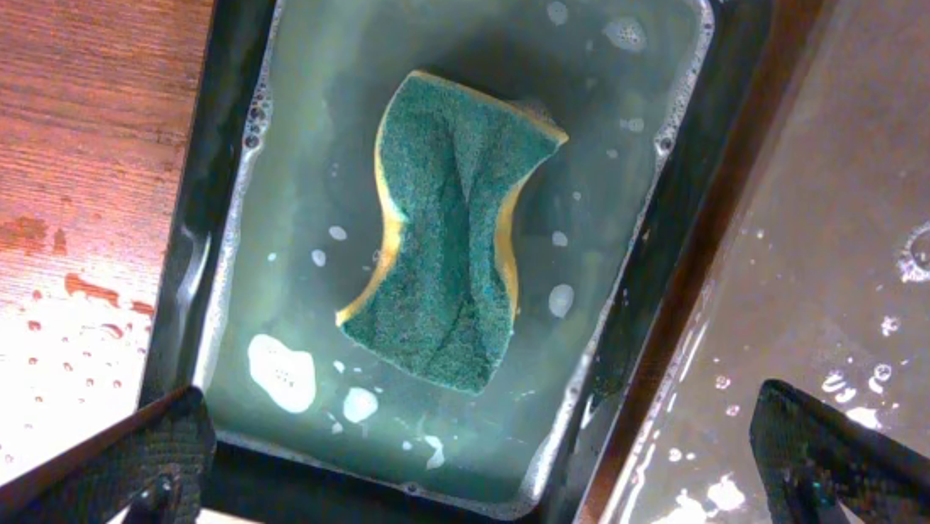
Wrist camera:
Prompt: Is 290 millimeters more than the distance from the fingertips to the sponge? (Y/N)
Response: Y.

